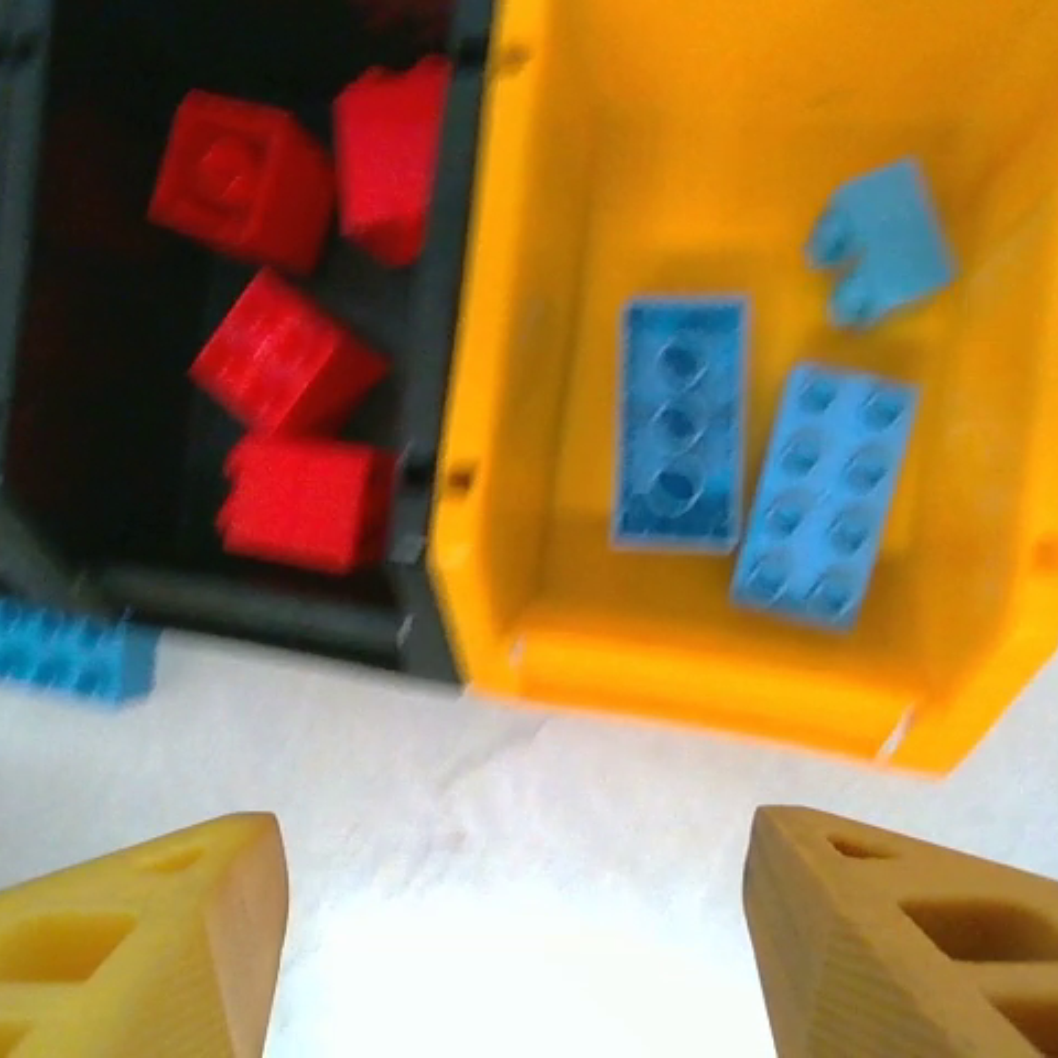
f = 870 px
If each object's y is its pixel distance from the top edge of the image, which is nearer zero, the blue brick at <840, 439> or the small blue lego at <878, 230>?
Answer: The small blue lego.
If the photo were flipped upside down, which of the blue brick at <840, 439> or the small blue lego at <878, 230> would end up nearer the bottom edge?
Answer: The small blue lego.
